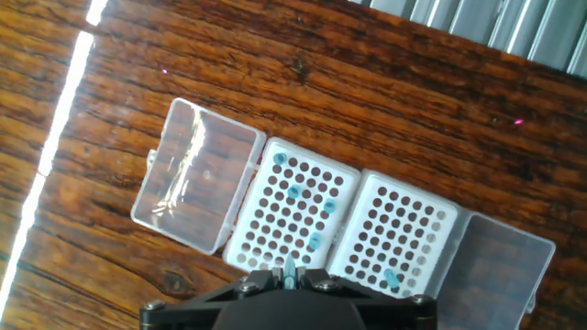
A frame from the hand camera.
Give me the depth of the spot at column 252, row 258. 36 centimeters
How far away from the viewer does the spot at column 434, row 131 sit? 40 centimeters
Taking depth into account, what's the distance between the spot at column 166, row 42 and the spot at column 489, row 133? 32 centimeters
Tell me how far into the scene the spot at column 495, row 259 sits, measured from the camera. 40 centimeters
